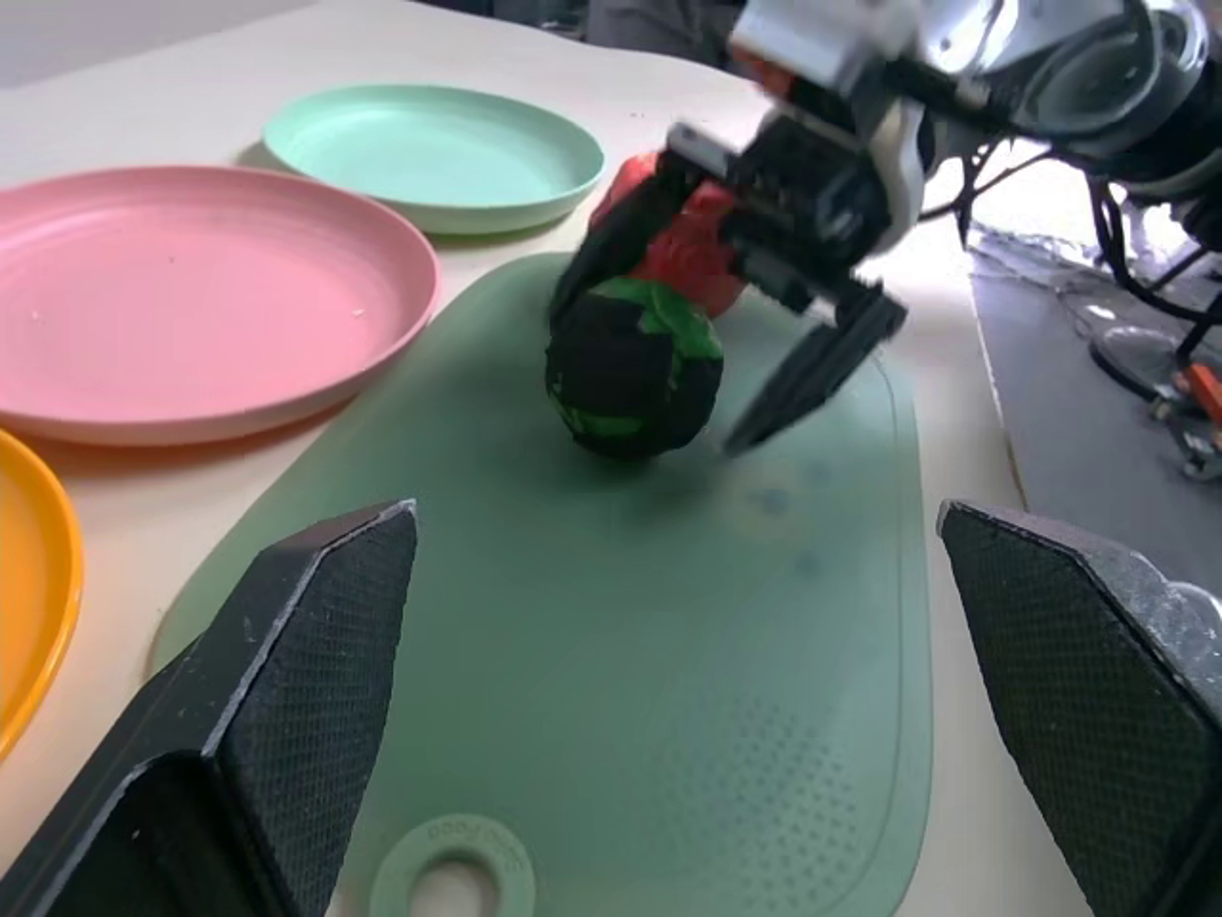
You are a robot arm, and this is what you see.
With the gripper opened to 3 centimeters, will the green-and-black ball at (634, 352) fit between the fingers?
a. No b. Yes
a
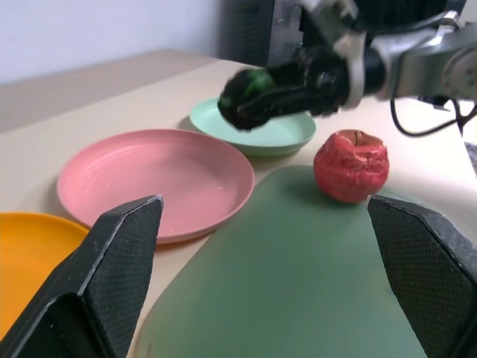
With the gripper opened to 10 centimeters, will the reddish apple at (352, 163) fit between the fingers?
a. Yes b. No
a
